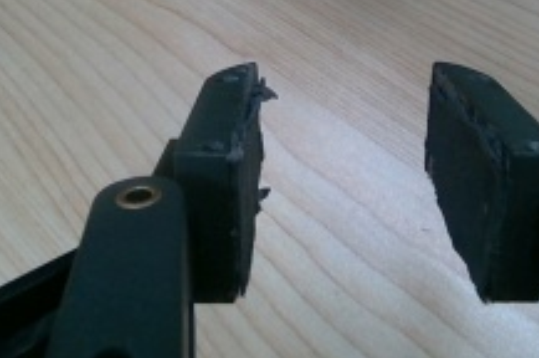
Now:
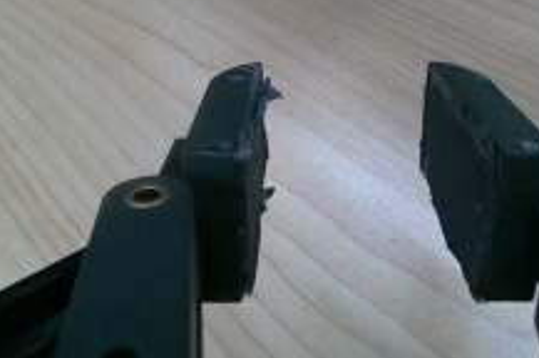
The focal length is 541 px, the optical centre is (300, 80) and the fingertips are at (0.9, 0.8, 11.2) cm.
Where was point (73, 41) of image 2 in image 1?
[105, 22]
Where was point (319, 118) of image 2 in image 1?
[352, 107]
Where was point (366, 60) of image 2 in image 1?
[399, 53]
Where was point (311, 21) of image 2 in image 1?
[345, 12]
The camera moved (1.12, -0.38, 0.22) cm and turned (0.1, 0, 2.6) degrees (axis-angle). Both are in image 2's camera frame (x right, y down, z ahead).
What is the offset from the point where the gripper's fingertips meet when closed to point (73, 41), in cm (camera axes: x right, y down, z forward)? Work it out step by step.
Match in image 1: (105, 22)
Lens distortion: small
Corrected for the turn = (105, 22) rotated by (-0.1, 0, -2.6) degrees = (103, 32)
Parallax in x = 103 − 73 = 30 px
Pixels from centre = 103 − 300 = -197 px
Depth = (focal length × move right − pixels from centre × move ahead) ÷ parallax = (541 × 1.12 − (-197) × 0.22) ÷ 30 = (605.92 − (-43.34)) ÷ 30 = 649.26 ÷ 30 = 21.6 cm
Right of the camera = (x − centre x) × depth ÷ focal length = (73 − 300) × 21.6 ÷ 541 = -9.1 cm
Down from the camera = (y − centre y) × depth ÷ focal length = (41 − 80) × 21.6 ÷ 541 = -1.6 cm
Offset = (right, down, depth) − fingertips = (-9.1, -1.6, 21.6) − (0.9, 0.8, 11.2) = (-10.0, -2.4, 10.4) cm
If I closed now, would that point be between the fingertips? no
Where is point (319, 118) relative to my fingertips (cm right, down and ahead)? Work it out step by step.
Match in image 1: (352, 107)
Lens distortion: small
Corrected for the turn = (352, 107) rotated by (-0.1, 0, -2.6) degrees = (353, 106)
Parallax in x = 353 − 319 = 34 px
Pixels from centre = 353 − 300 = 53 px
Depth = (focal length × move right − pixels from centre × move ahead) ÷ parallax = (541 × 1.12 − 53 × 0.22) ÷ 34 = (605.92 − 11.66) ÷ 34 = 594.26 ÷ 34 = 17.5 cm
Right of the camera = (x − centre x) × depth ÷ focal length = (319 − 300) × 17.5 ÷ 541 = 0.6 cm
Down from the camera = (y − centre y) × depth ÷ focal length = (118 − 80) × 17.5 ÷ 541 = 1.2 cm
Offset = (right, down, depth) − fingertips = (0.6, 1.2, 17.5) − (0.9, 0.8, 11.2) = (-0.3, 0.4, 6.3) cm
If I closed now, would that point be between the fingertips? no
